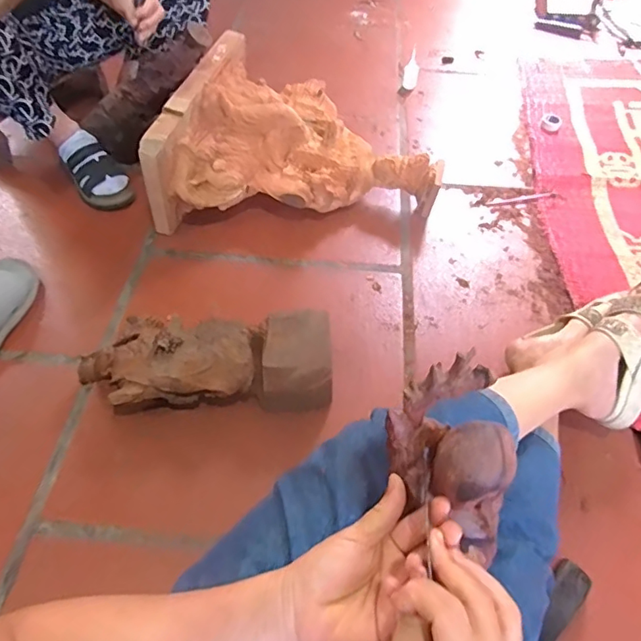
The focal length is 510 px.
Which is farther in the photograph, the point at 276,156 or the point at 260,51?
the point at 260,51

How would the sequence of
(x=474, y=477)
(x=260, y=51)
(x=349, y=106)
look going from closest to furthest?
(x=474, y=477), (x=349, y=106), (x=260, y=51)

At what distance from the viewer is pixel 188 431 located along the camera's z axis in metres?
0.761

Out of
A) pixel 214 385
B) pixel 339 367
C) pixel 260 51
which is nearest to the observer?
pixel 214 385

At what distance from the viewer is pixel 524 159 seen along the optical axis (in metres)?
1.171

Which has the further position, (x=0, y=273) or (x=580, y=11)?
(x=580, y=11)

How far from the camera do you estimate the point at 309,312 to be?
78.6 cm

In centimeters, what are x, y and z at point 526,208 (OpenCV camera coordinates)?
(44.0, -24.0, 107.0)

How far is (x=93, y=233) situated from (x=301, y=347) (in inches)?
22.29

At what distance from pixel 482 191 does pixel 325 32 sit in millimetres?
804

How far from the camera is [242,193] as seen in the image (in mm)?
981

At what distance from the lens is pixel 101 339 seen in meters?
0.876

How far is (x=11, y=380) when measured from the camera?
2.651 feet

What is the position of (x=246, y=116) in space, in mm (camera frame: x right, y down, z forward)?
(-142, -393, 957)

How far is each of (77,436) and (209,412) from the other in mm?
195

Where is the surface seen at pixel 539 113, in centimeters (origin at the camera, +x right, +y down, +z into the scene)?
(55.4, -52.5, 126.4)

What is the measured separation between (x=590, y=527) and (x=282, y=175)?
0.767m

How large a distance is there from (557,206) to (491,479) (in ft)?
3.000

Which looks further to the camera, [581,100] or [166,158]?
[581,100]

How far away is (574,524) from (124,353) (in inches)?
26.75

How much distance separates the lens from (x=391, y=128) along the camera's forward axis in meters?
1.231

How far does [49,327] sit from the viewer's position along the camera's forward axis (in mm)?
874

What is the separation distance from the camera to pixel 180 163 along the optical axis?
0.911 meters
